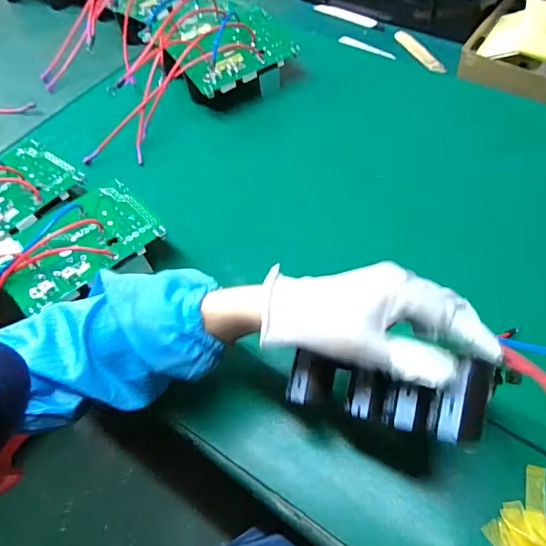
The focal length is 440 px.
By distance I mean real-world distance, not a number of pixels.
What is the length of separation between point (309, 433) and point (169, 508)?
2.822 ft

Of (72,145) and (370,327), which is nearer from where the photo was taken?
(370,327)

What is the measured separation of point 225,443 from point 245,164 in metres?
0.406

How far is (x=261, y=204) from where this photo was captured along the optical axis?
2.111 ft

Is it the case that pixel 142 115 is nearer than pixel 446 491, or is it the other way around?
pixel 446 491

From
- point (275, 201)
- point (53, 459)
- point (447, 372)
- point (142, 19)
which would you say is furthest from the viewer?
point (53, 459)

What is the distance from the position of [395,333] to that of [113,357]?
22.2cm

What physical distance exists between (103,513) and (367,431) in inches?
37.86

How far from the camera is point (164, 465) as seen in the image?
3.774ft

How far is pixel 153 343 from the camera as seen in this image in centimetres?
31.8

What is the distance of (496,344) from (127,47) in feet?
2.582

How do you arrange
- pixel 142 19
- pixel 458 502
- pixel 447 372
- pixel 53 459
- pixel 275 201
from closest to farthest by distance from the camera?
1. pixel 447 372
2. pixel 458 502
3. pixel 275 201
4. pixel 142 19
5. pixel 53 459

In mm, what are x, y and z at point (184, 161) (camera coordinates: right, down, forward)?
(-120, -153, 659)

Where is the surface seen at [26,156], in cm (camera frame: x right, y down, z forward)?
(-29.7, -13.8, 59.7)

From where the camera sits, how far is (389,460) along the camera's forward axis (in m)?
0.365

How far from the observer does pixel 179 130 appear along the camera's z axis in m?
0.671

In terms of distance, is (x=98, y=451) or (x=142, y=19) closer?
(x=142, y=19)

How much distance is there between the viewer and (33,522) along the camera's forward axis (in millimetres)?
1059

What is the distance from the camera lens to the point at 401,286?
0.274 metres

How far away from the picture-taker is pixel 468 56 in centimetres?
63.4

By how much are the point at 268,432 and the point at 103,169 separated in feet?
1.462

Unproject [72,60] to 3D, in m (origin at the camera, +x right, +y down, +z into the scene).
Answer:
(-0.323, -0.342, 0.813)

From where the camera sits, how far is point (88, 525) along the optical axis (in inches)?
41.63
